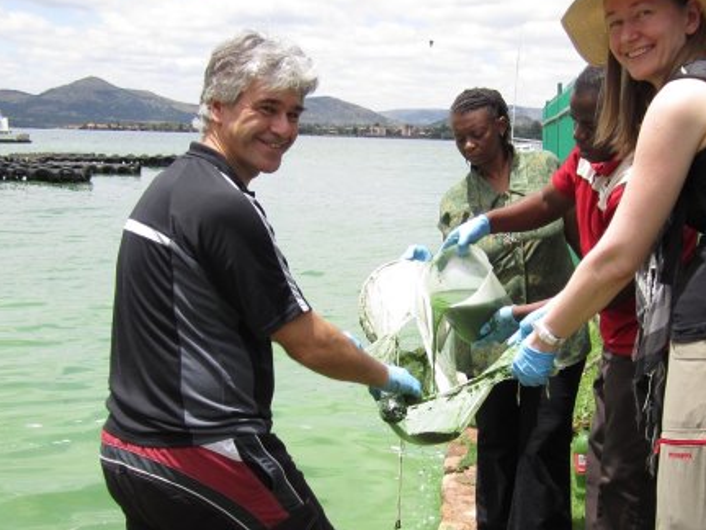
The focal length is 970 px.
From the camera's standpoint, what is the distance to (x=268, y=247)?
2479mm

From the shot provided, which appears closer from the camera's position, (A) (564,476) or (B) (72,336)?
(A) (564,476)

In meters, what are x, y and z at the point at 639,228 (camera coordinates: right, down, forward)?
(0.66, -0.09, 2.21)

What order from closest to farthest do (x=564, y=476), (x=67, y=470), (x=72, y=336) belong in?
(x=564, y=476) → (x=67, y=470) → (x=72, y=336)

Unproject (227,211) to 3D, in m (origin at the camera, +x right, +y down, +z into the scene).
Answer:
(-0.30, -0.13, 2.43)

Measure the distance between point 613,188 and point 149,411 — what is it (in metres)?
1.52

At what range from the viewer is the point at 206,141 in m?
2.68

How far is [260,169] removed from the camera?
270 cm

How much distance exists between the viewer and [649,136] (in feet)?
6.98

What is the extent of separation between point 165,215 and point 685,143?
1.26m

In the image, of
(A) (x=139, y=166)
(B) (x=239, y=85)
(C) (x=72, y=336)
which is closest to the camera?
(B) (x=239, y=85)

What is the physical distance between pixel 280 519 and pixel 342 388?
625 centimetres

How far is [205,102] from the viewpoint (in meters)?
2.69

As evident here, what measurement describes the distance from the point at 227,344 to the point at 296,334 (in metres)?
0.18

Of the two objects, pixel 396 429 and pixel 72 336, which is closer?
pixel 396 429

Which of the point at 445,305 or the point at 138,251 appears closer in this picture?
the point at 138,251

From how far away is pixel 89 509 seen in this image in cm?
596

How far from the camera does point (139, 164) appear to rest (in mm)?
49436

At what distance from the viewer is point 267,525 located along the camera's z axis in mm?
2504

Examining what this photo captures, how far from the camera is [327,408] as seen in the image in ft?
26.4

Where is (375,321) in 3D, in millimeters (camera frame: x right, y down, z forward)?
(85, 214, 3668)

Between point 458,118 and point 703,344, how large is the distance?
201 cm

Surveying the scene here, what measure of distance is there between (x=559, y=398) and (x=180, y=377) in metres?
1.93
